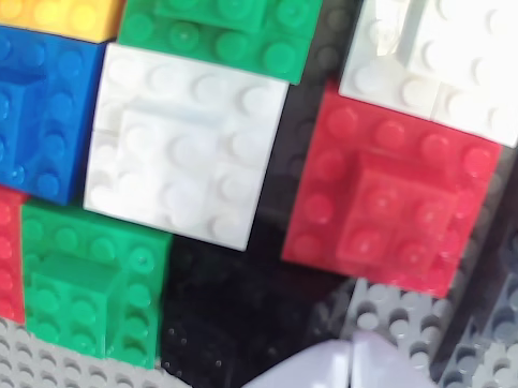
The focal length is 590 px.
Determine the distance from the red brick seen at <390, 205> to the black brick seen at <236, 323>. 4.0 cm
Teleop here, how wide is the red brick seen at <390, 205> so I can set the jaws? 3.1 cm
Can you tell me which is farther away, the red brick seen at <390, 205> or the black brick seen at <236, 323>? the black brick
